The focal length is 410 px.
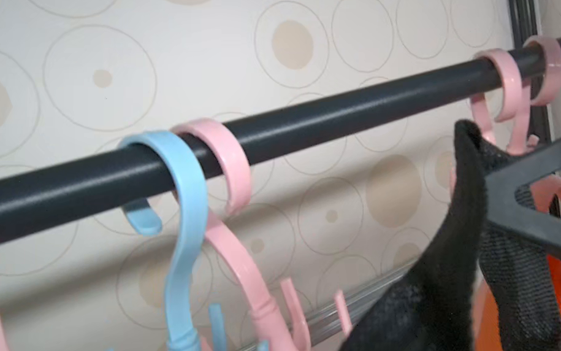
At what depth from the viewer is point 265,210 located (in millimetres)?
545

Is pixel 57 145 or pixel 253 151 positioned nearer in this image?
pixel 253 151

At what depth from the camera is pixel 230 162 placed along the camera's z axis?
163 mm

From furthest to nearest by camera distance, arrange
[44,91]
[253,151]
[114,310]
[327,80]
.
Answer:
[327,80], [114,310], [44,91], [253,151]

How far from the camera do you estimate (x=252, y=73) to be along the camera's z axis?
1.733 ft

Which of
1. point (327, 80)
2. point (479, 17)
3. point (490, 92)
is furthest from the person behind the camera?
point (479, 17)

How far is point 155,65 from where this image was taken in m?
0.495

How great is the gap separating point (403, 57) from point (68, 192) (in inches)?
21.35

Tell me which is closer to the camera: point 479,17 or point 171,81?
point 171,81

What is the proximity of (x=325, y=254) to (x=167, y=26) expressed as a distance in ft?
1.092

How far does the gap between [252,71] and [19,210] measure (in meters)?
0.403

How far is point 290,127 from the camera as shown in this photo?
177mm

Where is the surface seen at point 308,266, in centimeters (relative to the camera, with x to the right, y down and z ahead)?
(4.3, 11.7, 57.2)

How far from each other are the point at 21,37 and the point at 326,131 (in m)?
0.397

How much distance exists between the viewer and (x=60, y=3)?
0.465 metres

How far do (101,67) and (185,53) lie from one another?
87mm

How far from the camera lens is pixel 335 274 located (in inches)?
23.07

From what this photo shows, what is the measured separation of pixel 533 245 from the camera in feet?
0.438

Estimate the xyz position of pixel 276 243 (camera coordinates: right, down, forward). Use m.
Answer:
(-0.001, 0.085, 0.553)

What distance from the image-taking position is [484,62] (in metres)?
0.211

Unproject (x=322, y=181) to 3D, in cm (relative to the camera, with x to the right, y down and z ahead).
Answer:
(6.1, 0.8, 56.9)

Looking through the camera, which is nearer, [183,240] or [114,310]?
[183,240]

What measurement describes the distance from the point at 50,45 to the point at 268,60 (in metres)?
0.224
